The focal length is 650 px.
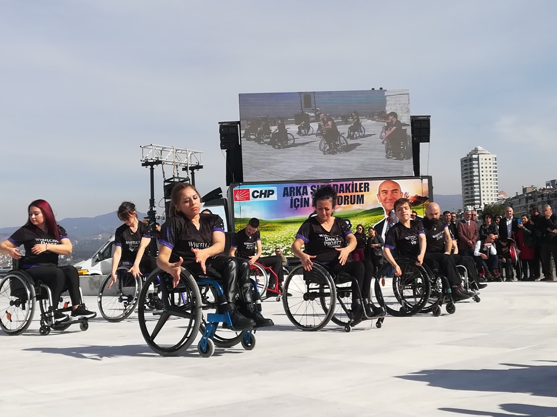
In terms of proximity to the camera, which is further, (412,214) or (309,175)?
(309,175)

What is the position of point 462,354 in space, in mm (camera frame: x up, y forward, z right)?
(-1140, 5027, 1432)

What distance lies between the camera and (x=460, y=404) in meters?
3.39

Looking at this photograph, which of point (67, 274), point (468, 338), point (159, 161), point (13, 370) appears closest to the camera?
point (13, 370)

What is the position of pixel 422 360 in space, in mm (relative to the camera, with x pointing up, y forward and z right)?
(-1141, 4852, 1080)

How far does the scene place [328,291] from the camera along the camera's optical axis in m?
7.81

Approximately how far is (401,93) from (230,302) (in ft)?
110

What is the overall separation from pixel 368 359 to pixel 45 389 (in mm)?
2352

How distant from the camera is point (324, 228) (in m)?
7.25

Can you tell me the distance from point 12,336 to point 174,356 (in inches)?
125

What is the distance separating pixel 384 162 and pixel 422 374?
110 feet

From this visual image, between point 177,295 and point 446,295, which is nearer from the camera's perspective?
point 177,295

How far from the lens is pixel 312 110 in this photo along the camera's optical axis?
37062mm

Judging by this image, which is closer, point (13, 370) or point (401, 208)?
point (13, 370)

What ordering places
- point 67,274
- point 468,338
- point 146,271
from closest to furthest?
point 468,338 → point 67,274 → point 146,271

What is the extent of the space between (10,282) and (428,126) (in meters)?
33.4

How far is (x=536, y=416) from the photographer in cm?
309

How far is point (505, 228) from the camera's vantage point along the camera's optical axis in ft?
50.7

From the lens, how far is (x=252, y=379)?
4.29m

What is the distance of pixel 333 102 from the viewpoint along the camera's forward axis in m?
37.2

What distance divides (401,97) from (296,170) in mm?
7399

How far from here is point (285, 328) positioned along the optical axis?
7586 mm

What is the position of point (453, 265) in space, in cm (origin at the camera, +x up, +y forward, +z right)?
(-75, 839, 228)
